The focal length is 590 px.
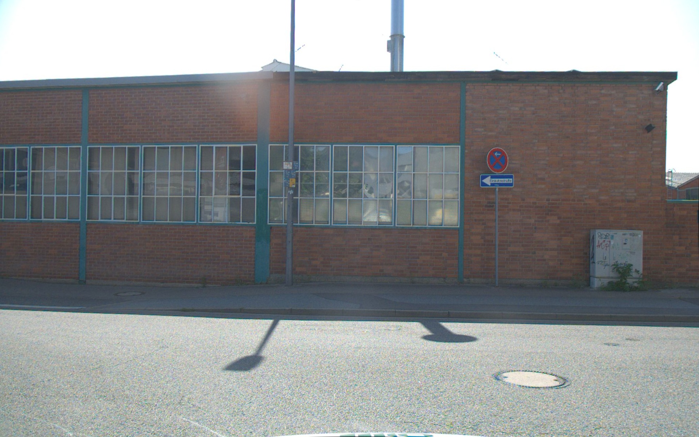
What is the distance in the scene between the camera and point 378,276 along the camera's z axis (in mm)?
14870

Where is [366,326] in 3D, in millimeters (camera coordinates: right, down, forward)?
(195, 1786, 9897)

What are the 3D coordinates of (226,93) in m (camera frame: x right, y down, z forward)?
(-3.33, -3.02, 15.27)

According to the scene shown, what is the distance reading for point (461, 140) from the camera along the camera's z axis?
14758 mm

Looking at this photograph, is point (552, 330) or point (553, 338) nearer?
point (553, 338)

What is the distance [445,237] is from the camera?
14802mm

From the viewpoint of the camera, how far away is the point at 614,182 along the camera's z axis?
47.9ft

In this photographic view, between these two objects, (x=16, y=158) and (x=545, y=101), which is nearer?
(x=545, y=101)

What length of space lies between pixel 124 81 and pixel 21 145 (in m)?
3.60

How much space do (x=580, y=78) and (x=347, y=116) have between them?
582cm

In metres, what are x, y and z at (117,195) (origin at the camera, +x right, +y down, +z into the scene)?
(-6.53, -0.51, 16.18)

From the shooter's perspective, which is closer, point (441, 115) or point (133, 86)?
point (441, 115)

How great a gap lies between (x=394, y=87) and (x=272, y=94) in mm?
3120

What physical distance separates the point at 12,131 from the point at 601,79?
15851 mm

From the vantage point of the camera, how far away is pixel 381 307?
451 inches

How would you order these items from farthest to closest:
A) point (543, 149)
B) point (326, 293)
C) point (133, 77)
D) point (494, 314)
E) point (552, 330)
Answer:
1. point (133, 77)
2. point (543, 149)
3. point (326, 293)
4. point (494, 314)
5. point (552, 330)

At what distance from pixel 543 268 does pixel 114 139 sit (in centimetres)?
1171

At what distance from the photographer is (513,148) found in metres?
14.6

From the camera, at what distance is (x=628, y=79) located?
1438 centimetres

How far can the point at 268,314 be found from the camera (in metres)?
11.2

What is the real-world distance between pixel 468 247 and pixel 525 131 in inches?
122

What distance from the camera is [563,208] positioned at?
576 inches

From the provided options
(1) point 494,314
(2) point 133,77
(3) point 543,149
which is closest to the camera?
(1) point 494,314
